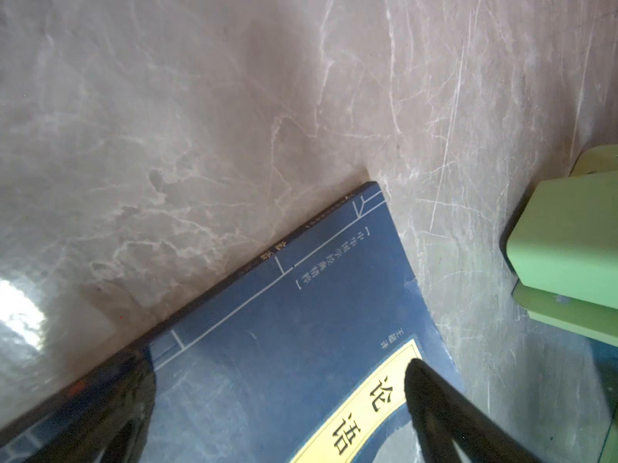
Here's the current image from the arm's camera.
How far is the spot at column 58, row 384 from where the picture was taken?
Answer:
3.3in
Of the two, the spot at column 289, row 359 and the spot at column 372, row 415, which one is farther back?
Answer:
the spot at column 372, row 415
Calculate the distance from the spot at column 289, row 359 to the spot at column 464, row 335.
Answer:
6.6in
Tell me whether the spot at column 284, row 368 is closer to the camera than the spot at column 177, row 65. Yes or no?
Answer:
no
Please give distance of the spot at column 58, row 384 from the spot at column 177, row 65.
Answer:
4.6in
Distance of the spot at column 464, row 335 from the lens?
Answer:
8.9in
